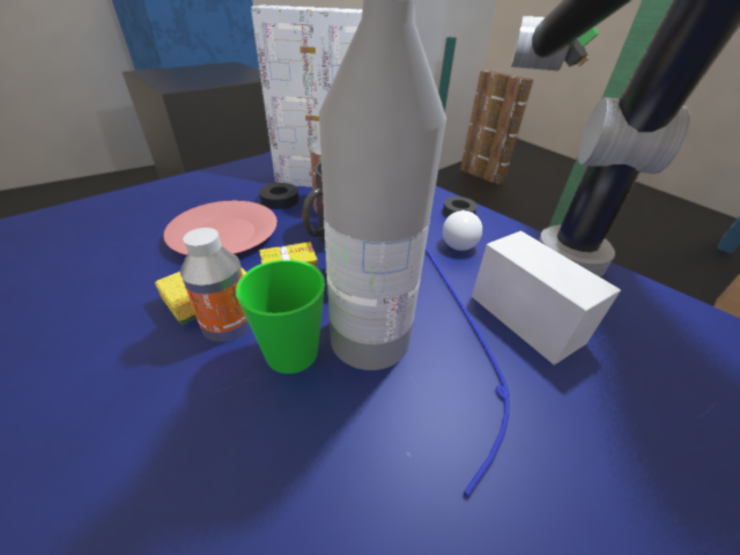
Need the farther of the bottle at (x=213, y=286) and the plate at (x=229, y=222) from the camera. the plate
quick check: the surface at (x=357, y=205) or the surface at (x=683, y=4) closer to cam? the surface at (x=357, y=205)
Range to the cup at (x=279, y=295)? 36.0 centimeters
